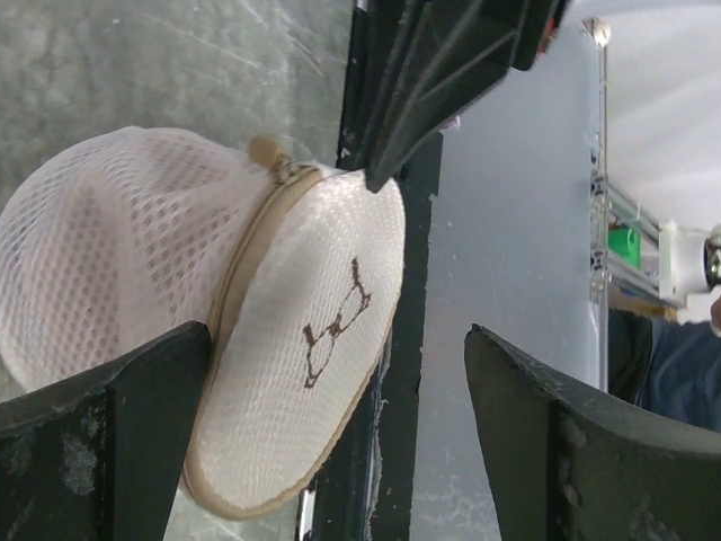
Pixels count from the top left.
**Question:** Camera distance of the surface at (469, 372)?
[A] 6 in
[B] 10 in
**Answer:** [A] 6 in

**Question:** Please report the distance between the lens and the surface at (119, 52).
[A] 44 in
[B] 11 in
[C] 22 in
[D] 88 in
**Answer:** [B] 11 in

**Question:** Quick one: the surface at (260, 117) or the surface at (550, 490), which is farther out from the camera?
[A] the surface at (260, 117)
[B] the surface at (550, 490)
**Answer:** [A] the surface at (260, 117)

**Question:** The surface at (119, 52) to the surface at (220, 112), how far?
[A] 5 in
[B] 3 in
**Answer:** [B] 3 in

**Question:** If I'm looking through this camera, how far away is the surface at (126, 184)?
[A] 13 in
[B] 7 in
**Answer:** [B] 7 in

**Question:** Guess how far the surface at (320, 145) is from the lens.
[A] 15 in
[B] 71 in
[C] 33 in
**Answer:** [A] 15 in

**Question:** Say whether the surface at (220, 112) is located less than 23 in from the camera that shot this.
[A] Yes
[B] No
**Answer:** [A] Yes

